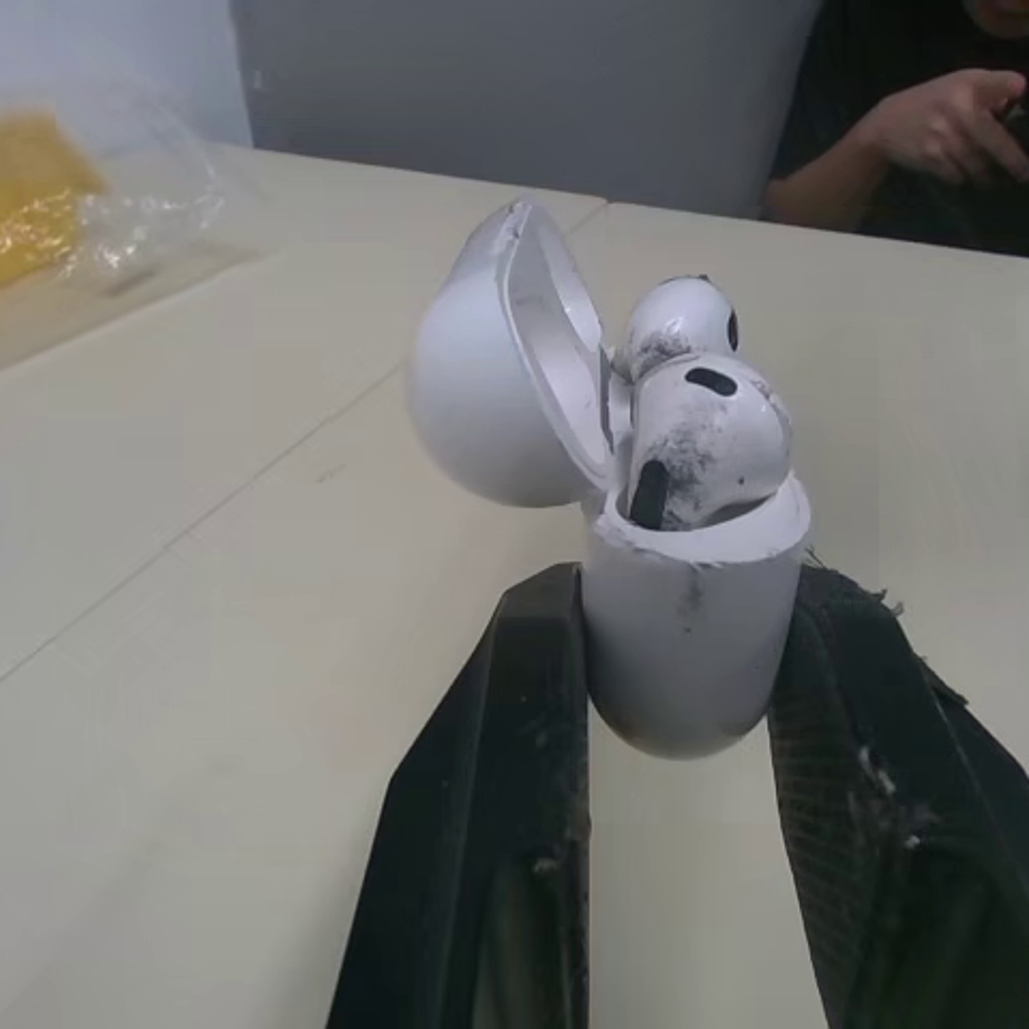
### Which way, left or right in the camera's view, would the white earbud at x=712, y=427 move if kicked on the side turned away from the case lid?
left

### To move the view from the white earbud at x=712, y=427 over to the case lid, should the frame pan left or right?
left

